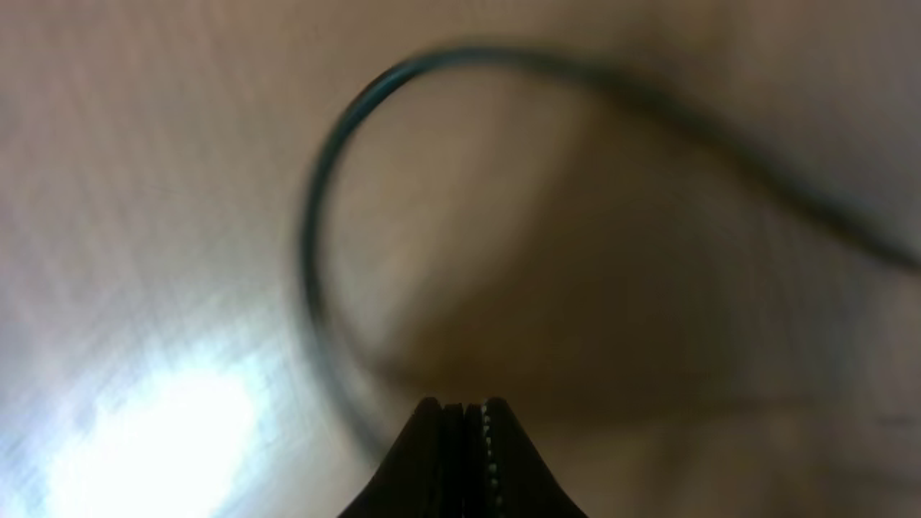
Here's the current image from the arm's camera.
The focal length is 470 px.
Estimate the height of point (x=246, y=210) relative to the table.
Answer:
Its height is 0.0 centimeters.
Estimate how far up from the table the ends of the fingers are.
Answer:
The tips are 3.2 centimeters up.
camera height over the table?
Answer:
The camera is at 12.7 centimeters.
